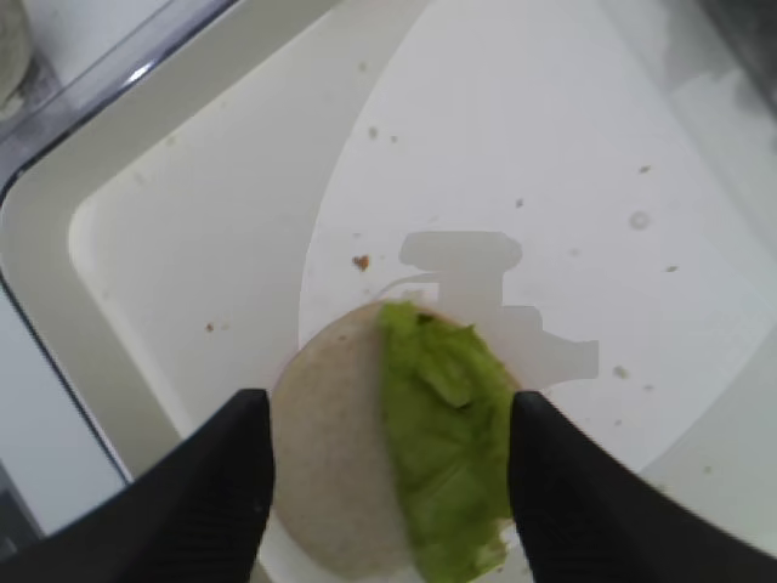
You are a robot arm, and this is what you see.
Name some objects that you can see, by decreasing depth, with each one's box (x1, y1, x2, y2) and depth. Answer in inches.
- white tray: [0, 0, 777, 548]; 7.8 in
- round beige bread slice: [272, 304, 412, 581]; 7.7 in
- green lettuce leaf: [380, 304, 514, 583]; 7.4 in

